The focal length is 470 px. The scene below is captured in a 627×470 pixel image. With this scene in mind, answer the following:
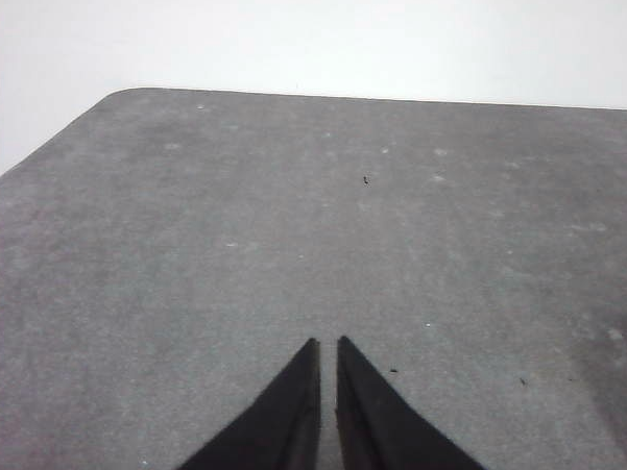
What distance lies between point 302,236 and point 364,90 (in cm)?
38.7

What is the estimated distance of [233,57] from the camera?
26.51 inches

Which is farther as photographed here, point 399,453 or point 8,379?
point 8,379

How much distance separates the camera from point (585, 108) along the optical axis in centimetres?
71.0

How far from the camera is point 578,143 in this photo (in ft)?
1.913

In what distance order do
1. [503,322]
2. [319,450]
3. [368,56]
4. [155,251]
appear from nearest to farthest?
[319,450] < [503,322] < [155,251] < [368,56]

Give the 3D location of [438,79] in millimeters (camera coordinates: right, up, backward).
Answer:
(182, 226, -687)

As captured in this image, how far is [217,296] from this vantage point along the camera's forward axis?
0.320 metres

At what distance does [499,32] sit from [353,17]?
203 mm

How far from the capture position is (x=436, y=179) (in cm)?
48.5

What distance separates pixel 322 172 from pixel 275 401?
41.3 centimetres

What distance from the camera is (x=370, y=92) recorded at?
0.698 metres

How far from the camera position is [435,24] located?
25.47 inches

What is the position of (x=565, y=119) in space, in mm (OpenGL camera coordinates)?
(356, 163, -661)

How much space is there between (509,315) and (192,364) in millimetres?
204

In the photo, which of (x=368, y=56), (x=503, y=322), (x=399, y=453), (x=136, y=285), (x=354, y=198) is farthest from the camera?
(x=368, y=56)

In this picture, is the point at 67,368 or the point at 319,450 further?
the point at 67,368

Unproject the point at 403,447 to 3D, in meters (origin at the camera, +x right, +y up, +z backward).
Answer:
(0.014, -0.033, -0.073)

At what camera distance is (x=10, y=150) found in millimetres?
748

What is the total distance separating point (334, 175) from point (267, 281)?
185 millimetres

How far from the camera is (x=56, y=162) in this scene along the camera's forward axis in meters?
0.487

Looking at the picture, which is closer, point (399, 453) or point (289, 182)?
point (399, 453)

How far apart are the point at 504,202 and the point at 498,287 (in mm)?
139
